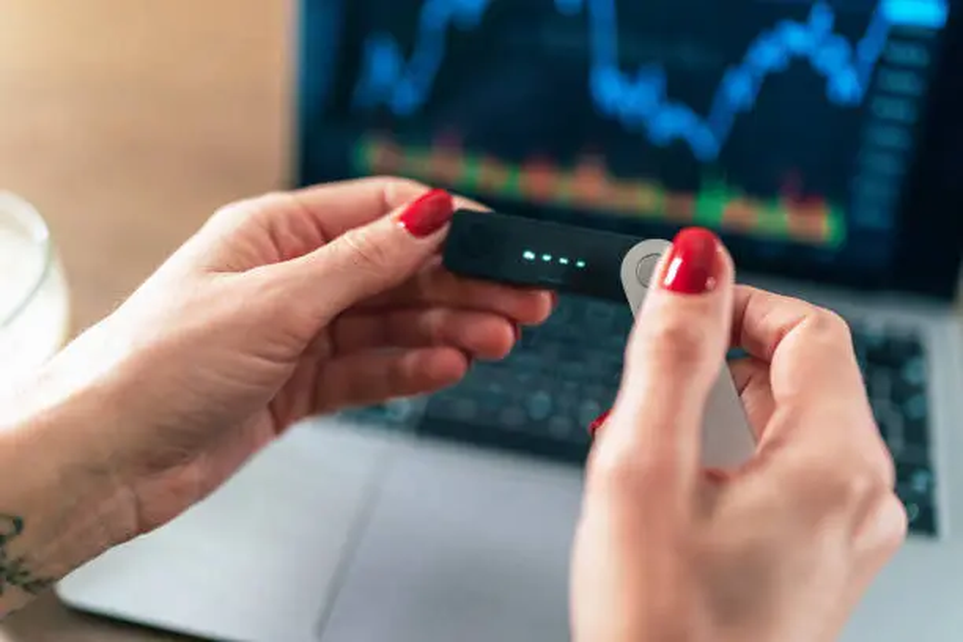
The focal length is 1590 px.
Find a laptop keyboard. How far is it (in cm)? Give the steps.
Pixel: (590, 383)
Edge pixels: (364, 411), (926, 411)
Span in pixels = 926 - 364 = 562 px
Actual span ≈ 26.0 cm
Depth = focal length * actual span / span in pixels = 1590 * 26.0 / 562 = 73.6 cm
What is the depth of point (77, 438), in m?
0.590
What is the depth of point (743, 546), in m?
0.476
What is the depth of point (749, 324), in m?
0.591
